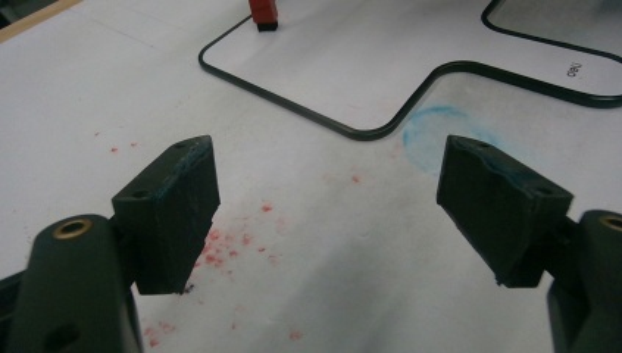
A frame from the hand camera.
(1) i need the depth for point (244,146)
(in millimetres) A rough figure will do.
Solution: roughly 181 millimetres
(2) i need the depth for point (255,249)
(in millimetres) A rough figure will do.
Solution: roughly 144 millimetres
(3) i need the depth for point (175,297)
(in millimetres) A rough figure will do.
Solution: roughly 135 millimetres
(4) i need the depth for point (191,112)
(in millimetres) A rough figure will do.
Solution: roughly 204 millimetres
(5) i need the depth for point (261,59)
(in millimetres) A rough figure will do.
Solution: roughly 223 millimetres
